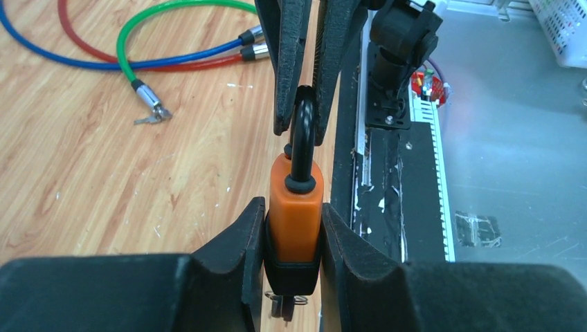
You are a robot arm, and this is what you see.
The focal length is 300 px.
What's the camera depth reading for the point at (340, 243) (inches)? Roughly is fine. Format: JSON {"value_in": 4}
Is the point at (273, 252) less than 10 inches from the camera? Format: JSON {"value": true}
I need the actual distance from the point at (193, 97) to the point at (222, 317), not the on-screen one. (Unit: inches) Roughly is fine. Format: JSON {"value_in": 19}
